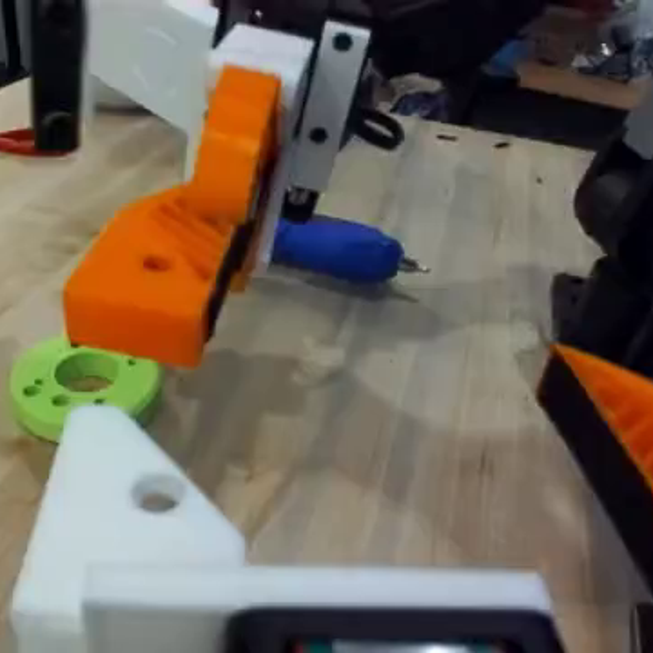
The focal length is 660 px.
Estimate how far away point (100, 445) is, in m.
0.143
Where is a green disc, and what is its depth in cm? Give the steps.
Pixel: (69, 378)
Opposite edges: (11, 377), (150, 414)
Apparent span = sqrt((150 - 11)**2 + (414 - 377)**2) = 144 px
Physical span ~ 8.5 cm
Depth = focal length * physical span / apparent span = 660 * 8.5 / 144 = 39.0 cm
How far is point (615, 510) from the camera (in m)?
0.173
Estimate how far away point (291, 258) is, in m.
0.550
